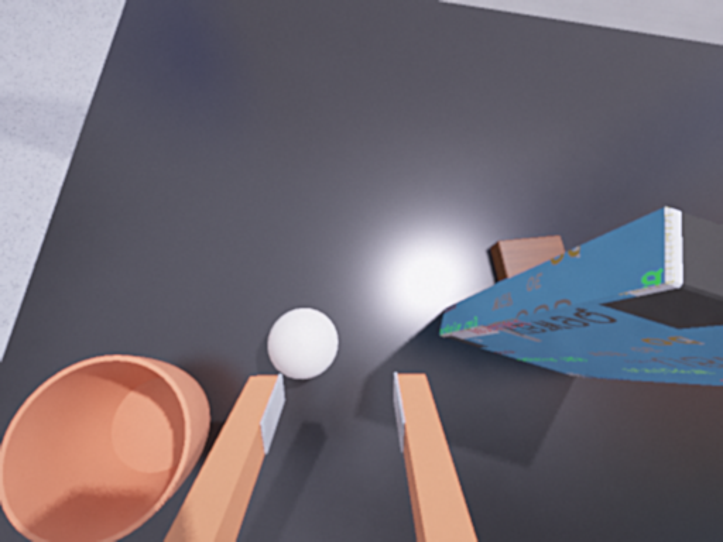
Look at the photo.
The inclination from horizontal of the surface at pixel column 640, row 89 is 0°.
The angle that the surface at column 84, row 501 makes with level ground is 81°.
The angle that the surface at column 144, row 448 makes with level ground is 0°.
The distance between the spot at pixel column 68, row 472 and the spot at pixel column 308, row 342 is 13.7 cm.
